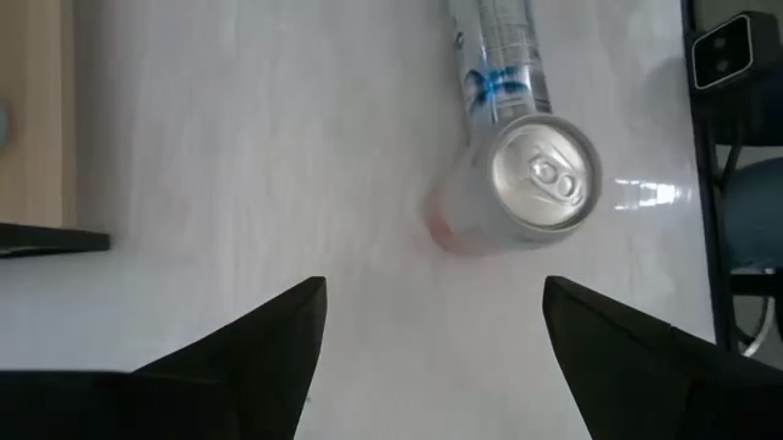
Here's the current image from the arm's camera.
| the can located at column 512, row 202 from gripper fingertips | 8.0 cm |
